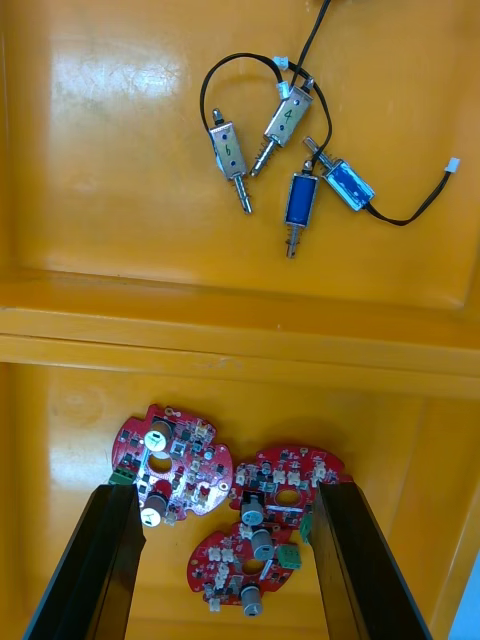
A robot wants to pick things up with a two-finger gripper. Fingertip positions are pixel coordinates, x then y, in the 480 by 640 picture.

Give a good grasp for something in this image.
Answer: [[203, 182], [263, 161]]

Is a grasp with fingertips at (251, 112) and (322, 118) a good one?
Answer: Yes

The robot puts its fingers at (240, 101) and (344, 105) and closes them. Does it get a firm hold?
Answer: Yes

